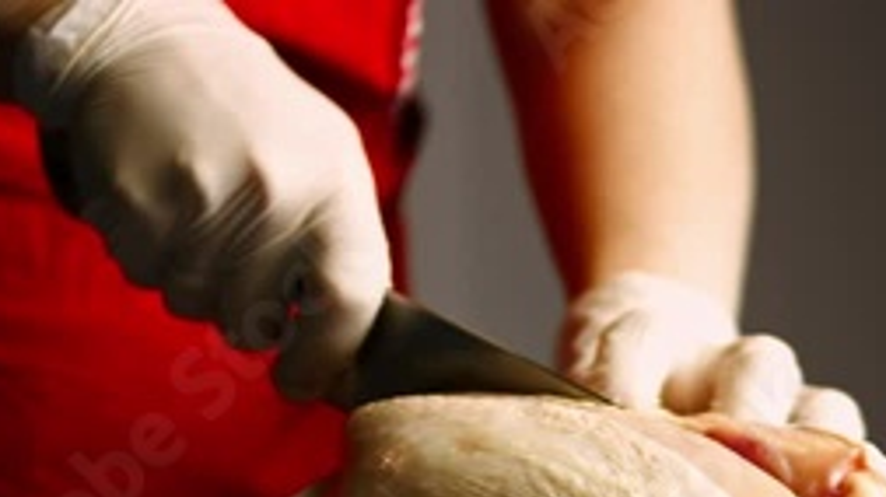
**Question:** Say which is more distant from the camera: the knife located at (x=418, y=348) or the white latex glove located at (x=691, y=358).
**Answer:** the white latex glove

